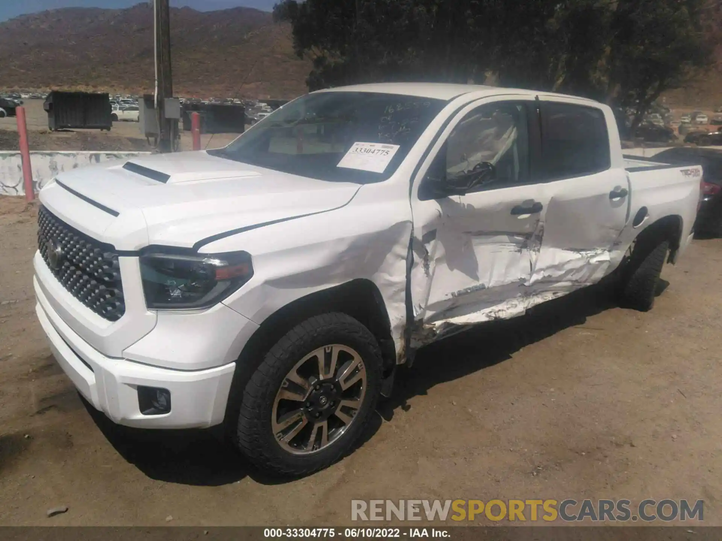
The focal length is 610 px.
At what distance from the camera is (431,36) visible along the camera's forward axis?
19453mm

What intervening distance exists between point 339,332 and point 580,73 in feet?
80.6

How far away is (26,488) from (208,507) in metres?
0.89

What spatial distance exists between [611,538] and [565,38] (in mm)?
20954

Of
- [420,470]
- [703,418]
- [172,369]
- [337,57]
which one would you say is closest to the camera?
[172,369]

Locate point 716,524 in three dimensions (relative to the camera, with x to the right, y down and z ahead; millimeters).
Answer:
(1728, 1237, 2961)

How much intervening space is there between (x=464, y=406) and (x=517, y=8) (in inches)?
700

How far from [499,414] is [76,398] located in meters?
2.59

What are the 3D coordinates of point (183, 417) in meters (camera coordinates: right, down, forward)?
(-0.75, 0.62, 2.58)

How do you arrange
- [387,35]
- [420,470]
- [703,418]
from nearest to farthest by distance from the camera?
[420,470]
[703,418]
[387,35]

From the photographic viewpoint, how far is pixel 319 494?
3.00m

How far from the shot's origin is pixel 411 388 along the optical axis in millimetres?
4094

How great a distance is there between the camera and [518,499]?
306cm

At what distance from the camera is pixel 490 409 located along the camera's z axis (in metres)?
3.88

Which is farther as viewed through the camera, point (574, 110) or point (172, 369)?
point (574, 110)

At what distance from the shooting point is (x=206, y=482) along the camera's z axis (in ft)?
9.98

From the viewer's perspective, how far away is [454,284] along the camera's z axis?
3553 mm

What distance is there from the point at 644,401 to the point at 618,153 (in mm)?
1951

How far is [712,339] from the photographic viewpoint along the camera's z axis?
17.1ft

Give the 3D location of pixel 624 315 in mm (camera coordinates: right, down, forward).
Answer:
(2458, 419, 5676)

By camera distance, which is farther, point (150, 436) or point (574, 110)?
point (574, 110)

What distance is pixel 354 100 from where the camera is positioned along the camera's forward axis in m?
4.05

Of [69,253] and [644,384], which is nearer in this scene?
[69,253]
